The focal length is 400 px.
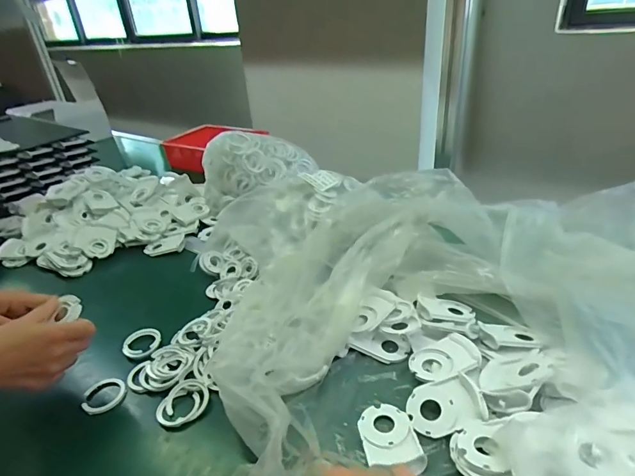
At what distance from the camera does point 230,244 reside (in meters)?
0.785

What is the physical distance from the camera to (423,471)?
407mm

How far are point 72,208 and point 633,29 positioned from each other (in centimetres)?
198.1

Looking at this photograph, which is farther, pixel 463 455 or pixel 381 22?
pixel 381 22

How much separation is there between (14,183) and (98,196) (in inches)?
10.31

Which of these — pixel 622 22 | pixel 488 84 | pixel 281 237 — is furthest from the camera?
pixel 488 84

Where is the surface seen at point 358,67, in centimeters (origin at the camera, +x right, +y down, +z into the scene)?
(21.9, -90.4, 212.3)

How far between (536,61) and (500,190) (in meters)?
0.592

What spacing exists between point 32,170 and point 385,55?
1.785m

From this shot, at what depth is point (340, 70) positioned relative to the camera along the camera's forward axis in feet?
6.935

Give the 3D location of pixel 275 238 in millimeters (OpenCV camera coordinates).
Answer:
(-73, 2, 700)

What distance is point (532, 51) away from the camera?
1697mm

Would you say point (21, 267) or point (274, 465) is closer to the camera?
point (274, 465)

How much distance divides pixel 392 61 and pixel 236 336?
2.044 meters

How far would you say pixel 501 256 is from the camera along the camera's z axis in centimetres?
60.1

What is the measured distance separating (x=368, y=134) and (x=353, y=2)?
0.669 m

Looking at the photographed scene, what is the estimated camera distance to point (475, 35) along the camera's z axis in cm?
159.5

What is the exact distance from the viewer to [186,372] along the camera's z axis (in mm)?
537

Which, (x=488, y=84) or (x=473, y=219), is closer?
(x=473, y=219)

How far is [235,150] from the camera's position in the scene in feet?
2.839

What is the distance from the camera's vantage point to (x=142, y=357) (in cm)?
56.9

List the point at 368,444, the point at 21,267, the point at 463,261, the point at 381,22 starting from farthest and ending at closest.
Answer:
the point at 381,22
the point at 21,267
the point at 463,261
the point at 368,444

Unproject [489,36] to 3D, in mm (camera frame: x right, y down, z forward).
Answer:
(739, -866, 1724)
